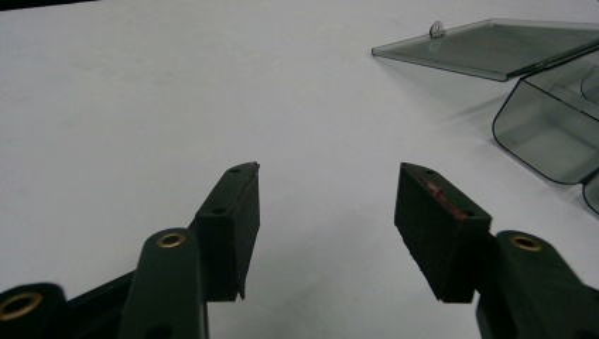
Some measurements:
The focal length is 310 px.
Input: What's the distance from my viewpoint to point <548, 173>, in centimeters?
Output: 19.1 centimeters.
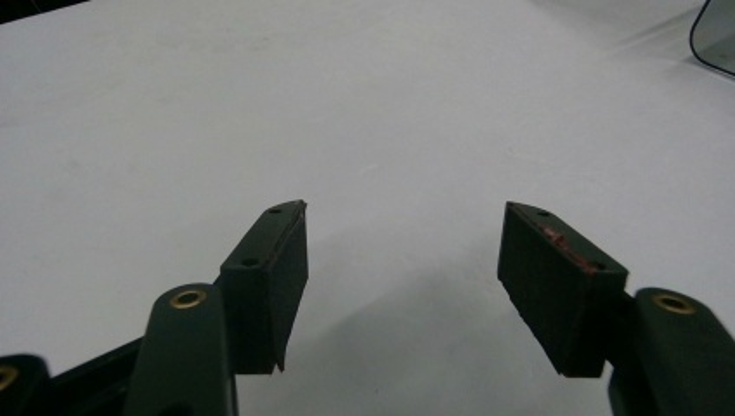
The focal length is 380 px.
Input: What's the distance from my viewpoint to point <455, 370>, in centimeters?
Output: 10.9 centimeters.
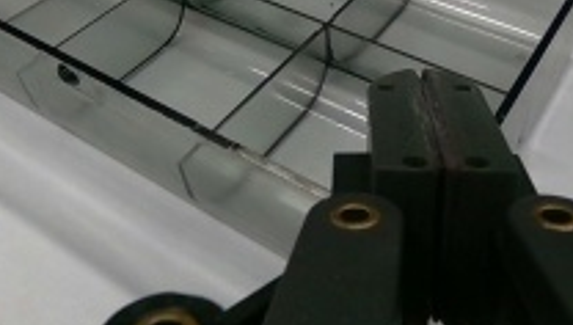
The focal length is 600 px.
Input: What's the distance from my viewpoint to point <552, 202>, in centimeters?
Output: 7.1 centimeters.
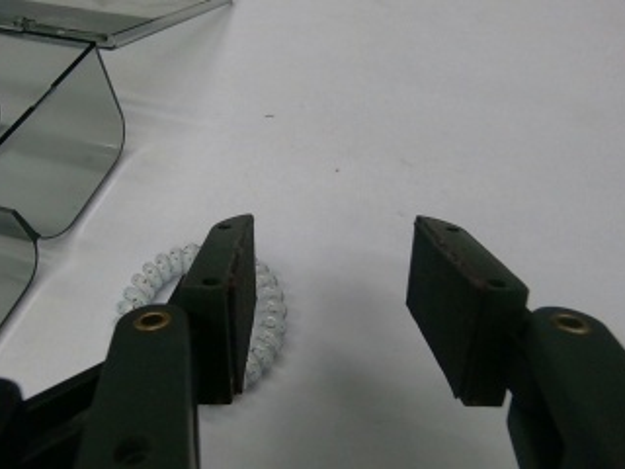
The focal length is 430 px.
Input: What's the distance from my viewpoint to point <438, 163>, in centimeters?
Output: 17.3 centimeters.
